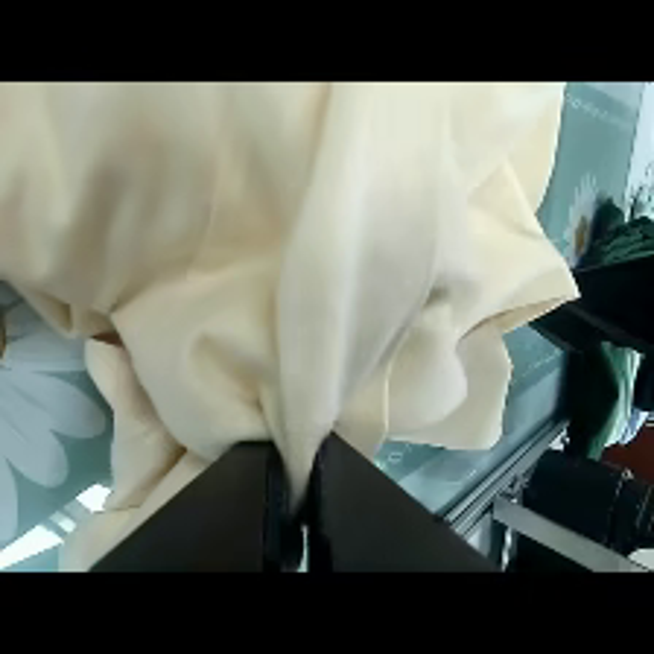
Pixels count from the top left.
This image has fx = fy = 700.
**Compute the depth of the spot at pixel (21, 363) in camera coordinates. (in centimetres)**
The distance between the lens and the spot at pixel (21, 363) is 18.9 cm.

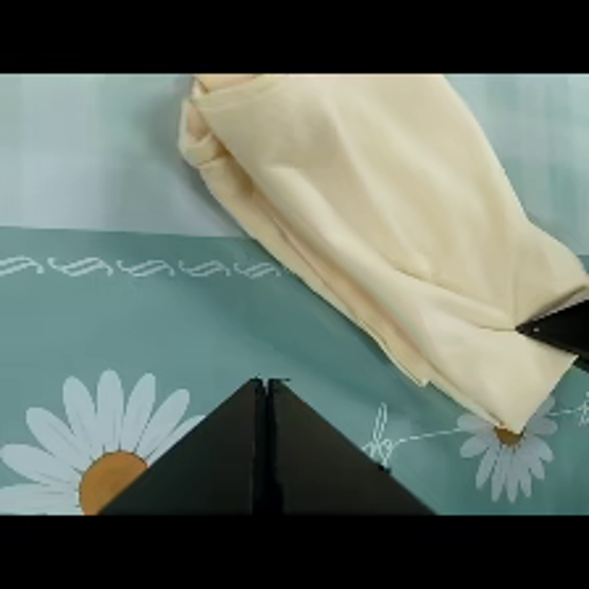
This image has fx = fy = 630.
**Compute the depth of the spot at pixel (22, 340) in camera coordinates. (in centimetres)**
The distance between the lens and the spot at pixel (22, 340) is 29.9 cm.

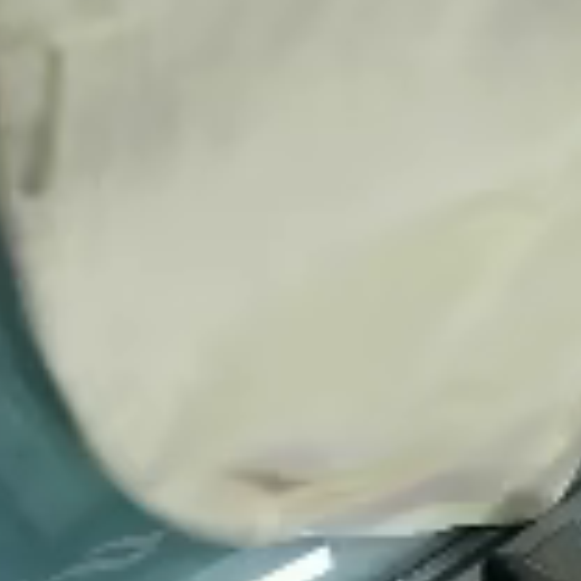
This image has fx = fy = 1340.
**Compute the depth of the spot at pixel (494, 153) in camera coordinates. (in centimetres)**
The distance between the lens and the spot at pixel (494, 153) is 24.4 cm.

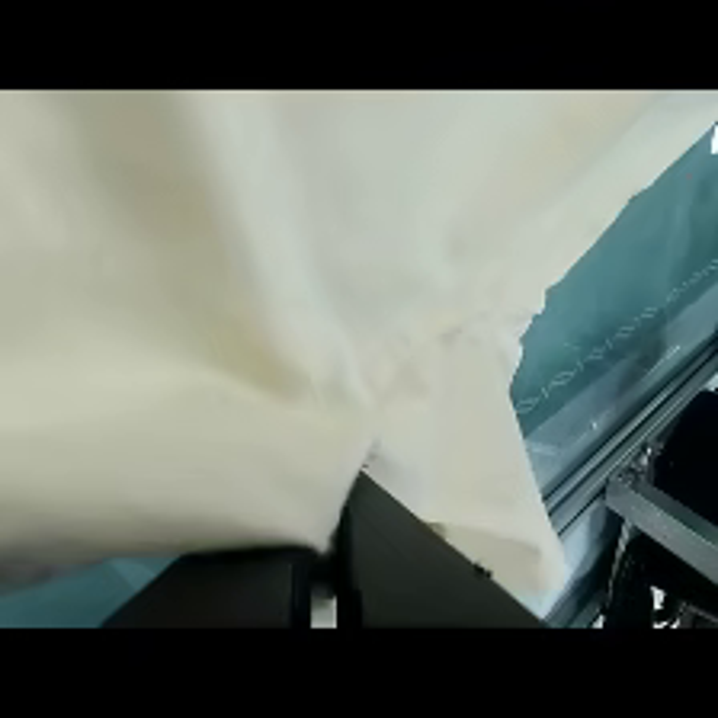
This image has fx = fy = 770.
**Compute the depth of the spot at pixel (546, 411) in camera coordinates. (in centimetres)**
The distance between the lens and the spot at pixel (546, 411) is 35.8 cm.

